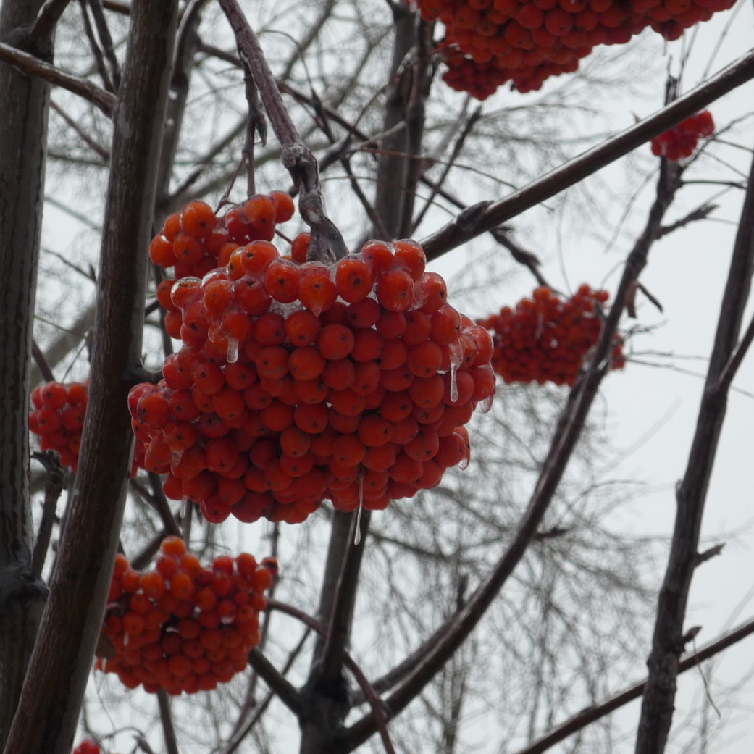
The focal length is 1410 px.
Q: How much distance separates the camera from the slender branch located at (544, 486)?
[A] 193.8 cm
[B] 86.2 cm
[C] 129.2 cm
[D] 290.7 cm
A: B
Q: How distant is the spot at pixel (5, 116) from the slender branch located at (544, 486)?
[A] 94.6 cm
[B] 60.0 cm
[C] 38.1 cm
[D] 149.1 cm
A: C
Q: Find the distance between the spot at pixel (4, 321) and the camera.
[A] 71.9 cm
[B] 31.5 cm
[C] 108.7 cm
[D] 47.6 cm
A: A
